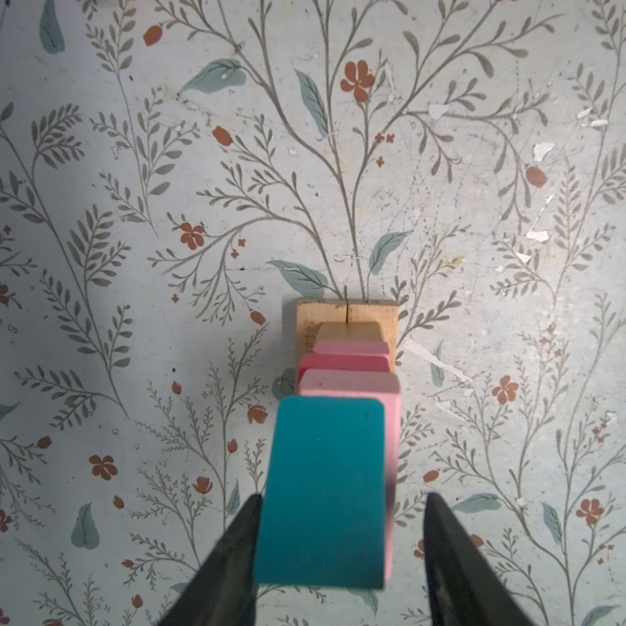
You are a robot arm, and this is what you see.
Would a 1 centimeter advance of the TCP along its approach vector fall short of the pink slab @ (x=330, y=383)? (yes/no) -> yes
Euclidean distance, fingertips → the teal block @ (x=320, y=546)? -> 1.4 centimeters
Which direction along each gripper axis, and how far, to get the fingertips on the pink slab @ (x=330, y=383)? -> 0.3 centimeters left, 2.4 centimeters up, 2.2 centimeters forward
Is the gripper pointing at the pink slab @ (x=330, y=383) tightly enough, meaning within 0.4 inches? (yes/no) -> no
